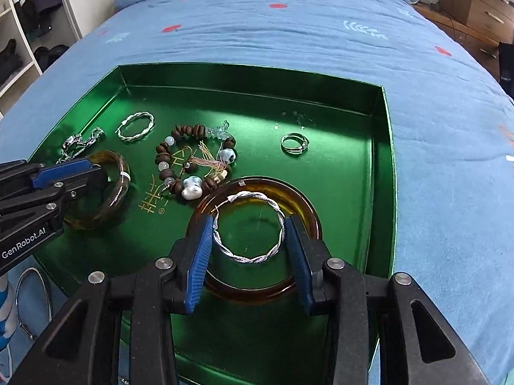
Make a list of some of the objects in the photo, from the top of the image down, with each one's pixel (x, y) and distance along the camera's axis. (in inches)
- silver ring: [304, 142]; 6.9 in
- brown beaded bracelet: [191, 188]; 5.6 in

